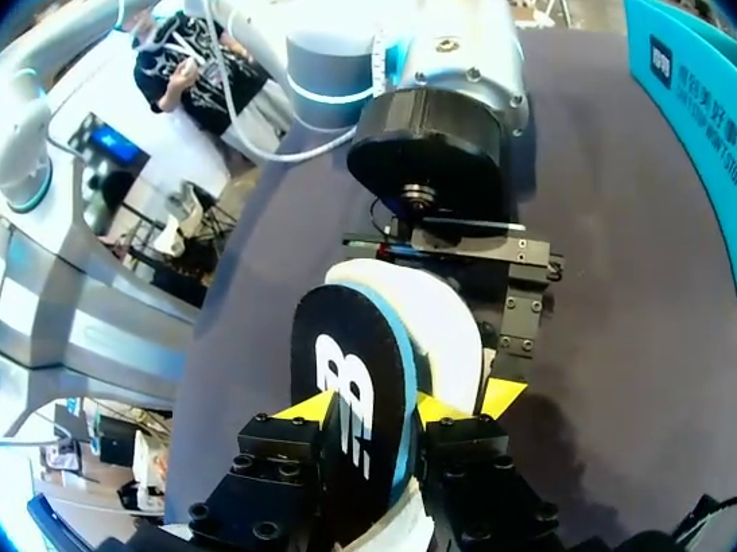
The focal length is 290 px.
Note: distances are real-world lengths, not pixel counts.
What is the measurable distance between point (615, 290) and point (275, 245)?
0.359 meters

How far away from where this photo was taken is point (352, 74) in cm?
20.2

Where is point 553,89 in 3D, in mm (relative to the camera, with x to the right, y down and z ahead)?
(232, -242, 245)

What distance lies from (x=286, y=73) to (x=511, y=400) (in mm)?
358

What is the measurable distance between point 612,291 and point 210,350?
434 mm

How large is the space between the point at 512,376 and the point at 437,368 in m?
0.050

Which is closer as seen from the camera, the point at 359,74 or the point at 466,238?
the point at 466,238

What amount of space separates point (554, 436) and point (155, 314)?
0.796 metres

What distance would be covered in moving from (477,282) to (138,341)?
2.255 ft

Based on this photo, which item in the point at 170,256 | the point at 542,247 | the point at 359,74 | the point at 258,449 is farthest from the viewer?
the point at 170,256

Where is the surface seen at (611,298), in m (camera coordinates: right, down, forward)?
(0.167, 0.013, 0.142)

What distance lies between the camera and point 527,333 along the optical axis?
0.409 ft

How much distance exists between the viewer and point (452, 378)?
0.334 ft

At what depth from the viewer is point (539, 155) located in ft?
0.716

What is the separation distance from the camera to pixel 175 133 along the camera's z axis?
6.776ft

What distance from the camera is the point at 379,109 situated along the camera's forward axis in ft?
0.325

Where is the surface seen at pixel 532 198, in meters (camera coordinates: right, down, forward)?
(0.138, -0.067, 0.205)

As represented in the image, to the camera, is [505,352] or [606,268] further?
[606,268]

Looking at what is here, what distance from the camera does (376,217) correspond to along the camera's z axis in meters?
0.281

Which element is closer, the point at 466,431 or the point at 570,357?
the point at 466,431

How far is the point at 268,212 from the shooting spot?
397 mm

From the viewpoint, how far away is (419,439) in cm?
8.1

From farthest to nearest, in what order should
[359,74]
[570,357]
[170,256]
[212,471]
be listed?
1. [170,256]
2. [212,471]
3. [359,74]
4. [570,357]
